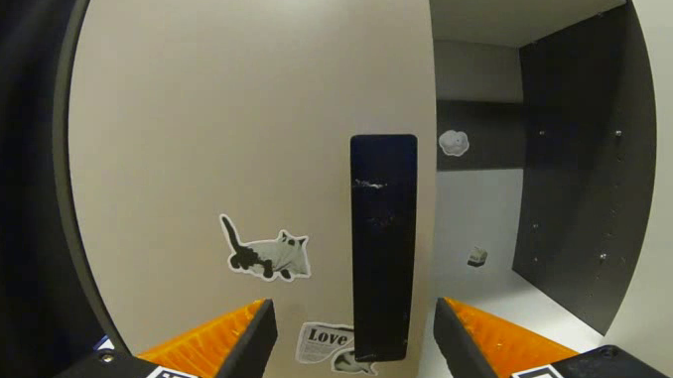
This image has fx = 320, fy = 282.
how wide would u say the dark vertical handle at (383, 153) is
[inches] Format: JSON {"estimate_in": 1.1}
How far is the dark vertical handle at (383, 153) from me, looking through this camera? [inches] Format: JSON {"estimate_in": 5.2}
